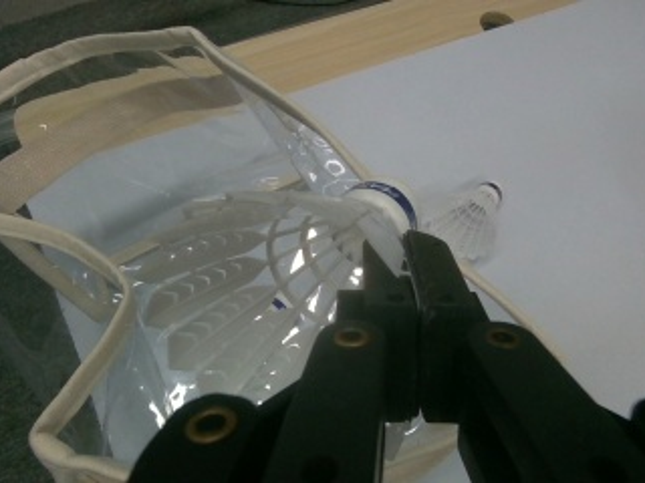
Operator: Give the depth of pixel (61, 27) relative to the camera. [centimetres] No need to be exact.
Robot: 131 cm
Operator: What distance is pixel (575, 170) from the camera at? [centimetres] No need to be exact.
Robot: 43 cm
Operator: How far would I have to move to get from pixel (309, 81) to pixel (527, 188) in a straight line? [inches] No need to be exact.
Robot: 10 in
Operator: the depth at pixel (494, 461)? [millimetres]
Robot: 62 mm
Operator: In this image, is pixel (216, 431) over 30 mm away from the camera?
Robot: yes
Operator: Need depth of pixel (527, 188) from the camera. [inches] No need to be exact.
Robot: 17 in
